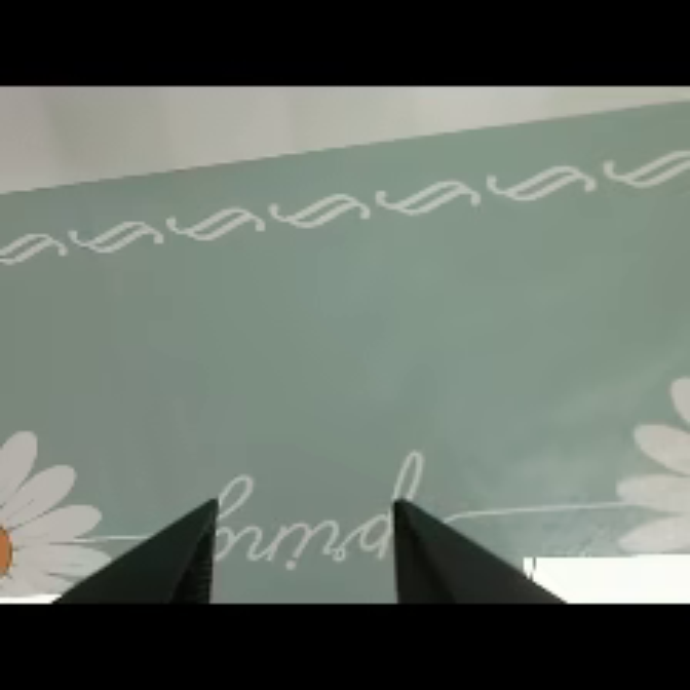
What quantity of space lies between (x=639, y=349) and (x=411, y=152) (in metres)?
0.10

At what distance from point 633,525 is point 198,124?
0.682 feet

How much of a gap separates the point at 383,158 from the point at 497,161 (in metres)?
0.04

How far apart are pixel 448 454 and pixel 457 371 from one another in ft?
0.10

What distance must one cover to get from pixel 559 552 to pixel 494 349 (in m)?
0.08

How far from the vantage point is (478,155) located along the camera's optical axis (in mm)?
224

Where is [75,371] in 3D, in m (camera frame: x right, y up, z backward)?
(-0.083, 0.005, -0.264)

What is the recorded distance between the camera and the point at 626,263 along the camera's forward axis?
23.0 cm

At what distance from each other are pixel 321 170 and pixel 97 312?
0.10 meters

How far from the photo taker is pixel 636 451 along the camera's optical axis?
0.819 ft

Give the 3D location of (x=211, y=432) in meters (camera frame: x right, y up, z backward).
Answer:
(-0.033, -0.018, -0.266)

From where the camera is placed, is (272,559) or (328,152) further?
(272,559)

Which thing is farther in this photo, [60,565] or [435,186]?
[60,565]

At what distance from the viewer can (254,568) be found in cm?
28.4

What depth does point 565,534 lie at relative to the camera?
26.3 centimetres

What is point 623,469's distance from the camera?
252 millimetres

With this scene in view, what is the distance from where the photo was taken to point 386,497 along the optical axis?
0.27 meters

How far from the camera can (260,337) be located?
0.825 ft

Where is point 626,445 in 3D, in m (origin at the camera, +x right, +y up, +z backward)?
(0.115, -0.021, -0.249)

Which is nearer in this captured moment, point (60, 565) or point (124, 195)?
point (124, 195)

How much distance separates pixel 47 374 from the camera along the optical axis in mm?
265
